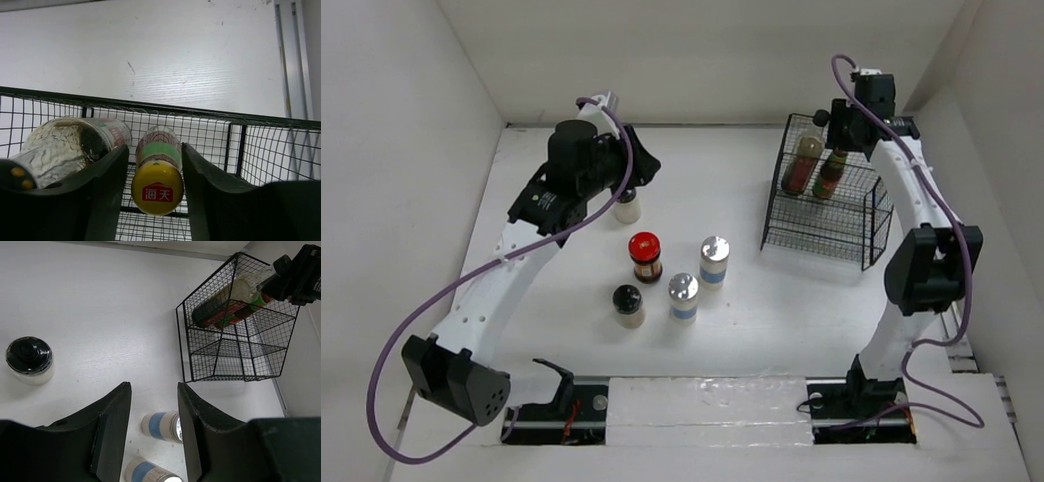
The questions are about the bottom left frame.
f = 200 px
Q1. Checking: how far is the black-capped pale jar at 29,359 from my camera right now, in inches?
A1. roughly 10.8 in

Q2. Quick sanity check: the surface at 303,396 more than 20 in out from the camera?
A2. yes

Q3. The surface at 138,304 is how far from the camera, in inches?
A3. roughly 20.5 in

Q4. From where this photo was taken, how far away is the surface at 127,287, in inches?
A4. roughly 20.4 in

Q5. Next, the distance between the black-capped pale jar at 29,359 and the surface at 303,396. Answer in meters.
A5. roughly 0.847 m

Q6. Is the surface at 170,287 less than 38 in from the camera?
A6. yes

